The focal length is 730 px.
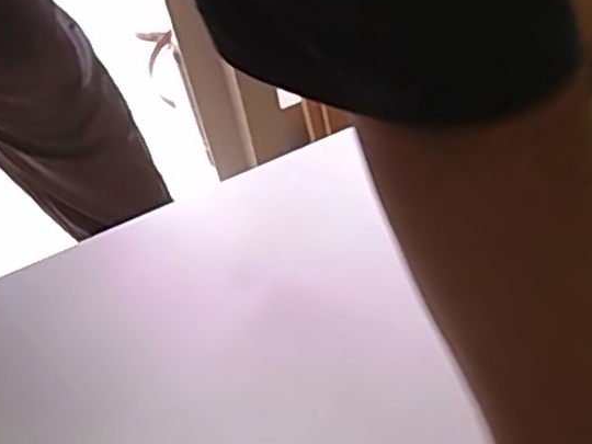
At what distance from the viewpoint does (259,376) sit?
487 mm

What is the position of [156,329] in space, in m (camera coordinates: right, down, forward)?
(-0.090, 0.072, 0.502)

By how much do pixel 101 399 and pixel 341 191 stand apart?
207 millimetres

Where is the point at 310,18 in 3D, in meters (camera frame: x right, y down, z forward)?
(0.006, -0.071, 0.255)

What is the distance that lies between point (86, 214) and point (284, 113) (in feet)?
0.992

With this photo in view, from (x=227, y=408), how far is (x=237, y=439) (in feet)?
0.067

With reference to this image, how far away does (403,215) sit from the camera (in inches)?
11.60

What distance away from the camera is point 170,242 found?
52.6 cm

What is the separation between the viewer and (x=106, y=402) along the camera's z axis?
47.6cm

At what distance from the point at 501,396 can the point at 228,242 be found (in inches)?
10.40

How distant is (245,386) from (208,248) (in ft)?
0.331

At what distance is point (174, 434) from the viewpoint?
0.470m

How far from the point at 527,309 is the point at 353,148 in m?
0.255

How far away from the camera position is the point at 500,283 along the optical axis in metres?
0.285

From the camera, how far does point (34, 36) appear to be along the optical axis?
594mm

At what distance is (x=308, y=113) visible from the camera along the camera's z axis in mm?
950

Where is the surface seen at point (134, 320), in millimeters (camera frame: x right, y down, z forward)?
(-105, 66, 504)

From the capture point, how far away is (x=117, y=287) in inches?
20.20
